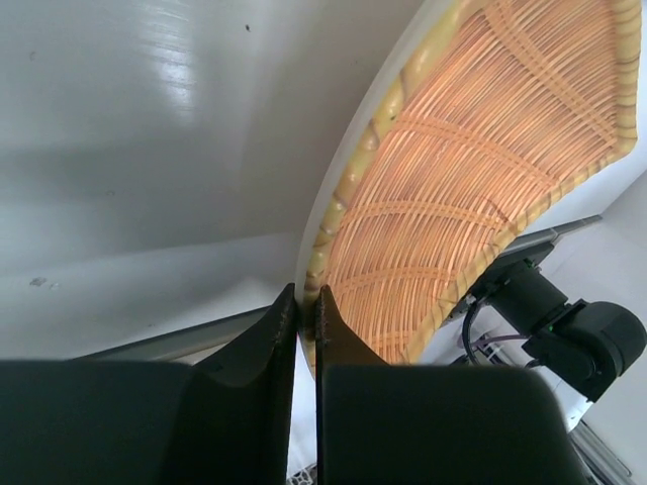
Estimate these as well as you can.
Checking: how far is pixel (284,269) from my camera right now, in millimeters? 187
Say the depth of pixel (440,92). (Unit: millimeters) 146
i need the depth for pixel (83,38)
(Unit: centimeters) 7.9
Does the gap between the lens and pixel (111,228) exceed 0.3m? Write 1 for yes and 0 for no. 0
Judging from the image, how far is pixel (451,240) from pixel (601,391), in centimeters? 28.4
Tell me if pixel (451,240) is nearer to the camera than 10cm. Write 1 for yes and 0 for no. 0
